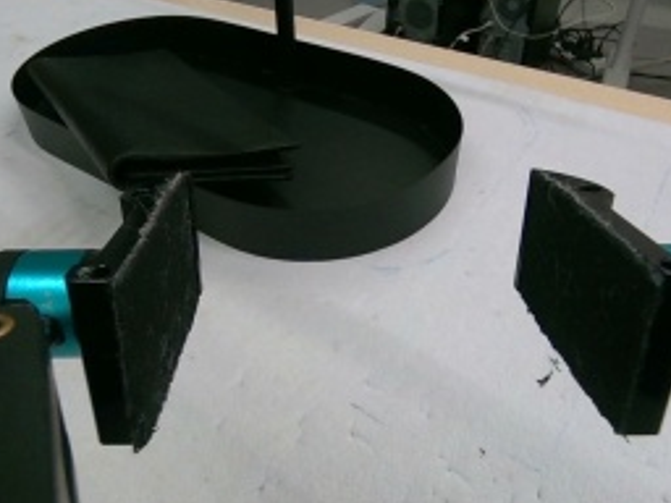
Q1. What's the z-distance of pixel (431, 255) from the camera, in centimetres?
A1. 26.3 cm.

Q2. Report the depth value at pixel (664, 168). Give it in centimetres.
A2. 31.2 cm.

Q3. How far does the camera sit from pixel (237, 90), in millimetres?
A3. 391 mm.

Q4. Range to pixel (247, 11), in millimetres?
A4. 537 mm.

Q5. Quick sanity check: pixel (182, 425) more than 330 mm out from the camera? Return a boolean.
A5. False

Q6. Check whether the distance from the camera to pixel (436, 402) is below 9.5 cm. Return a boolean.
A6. False

